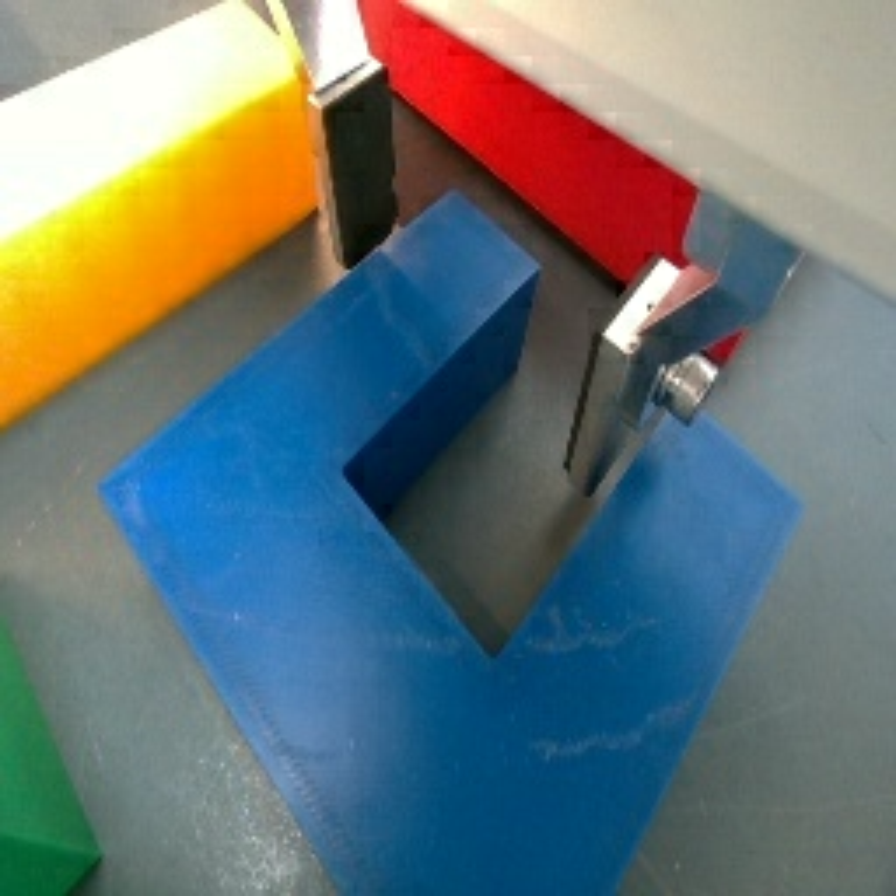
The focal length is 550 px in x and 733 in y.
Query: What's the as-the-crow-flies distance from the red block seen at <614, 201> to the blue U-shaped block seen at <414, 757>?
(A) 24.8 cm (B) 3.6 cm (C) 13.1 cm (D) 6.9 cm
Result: C
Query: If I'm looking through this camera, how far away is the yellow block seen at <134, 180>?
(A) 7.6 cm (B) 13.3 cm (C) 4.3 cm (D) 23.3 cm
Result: B
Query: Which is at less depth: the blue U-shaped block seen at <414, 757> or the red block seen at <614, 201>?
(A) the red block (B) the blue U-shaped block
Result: B
